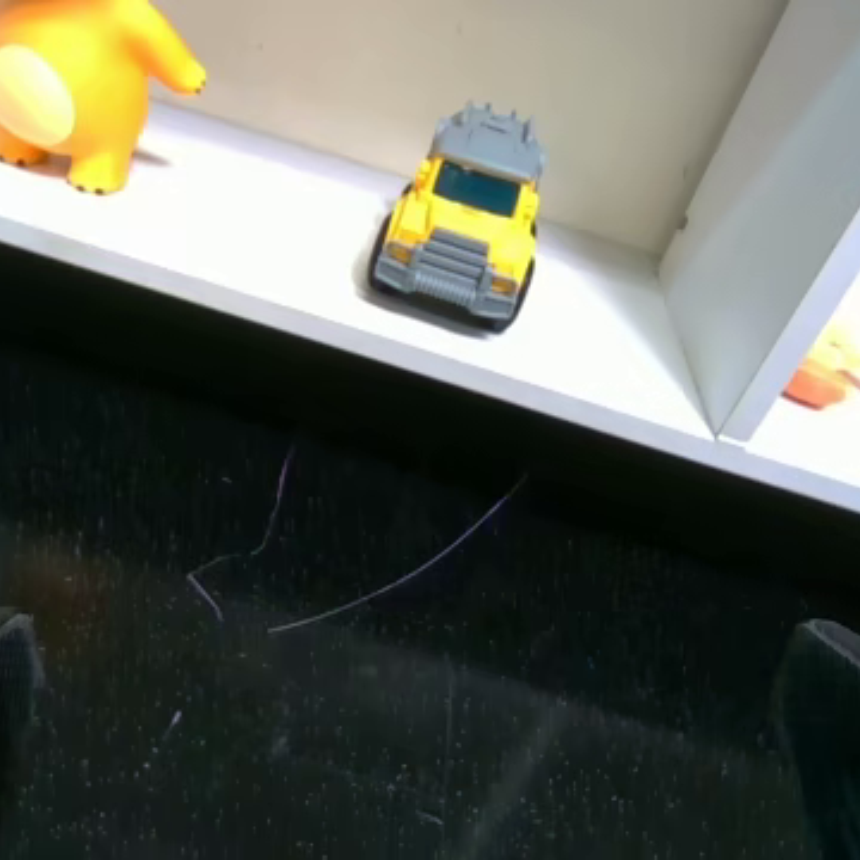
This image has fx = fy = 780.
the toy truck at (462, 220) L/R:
right
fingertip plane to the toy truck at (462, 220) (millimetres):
229
